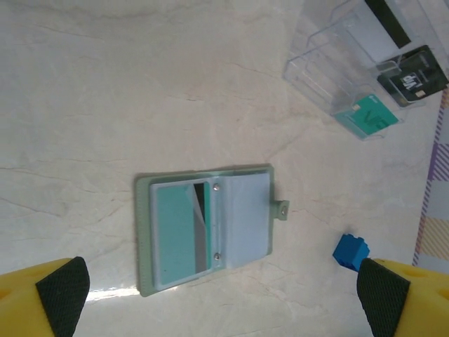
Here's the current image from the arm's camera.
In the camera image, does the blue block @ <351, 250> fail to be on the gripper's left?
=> yes
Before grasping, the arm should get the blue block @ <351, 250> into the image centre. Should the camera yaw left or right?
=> right
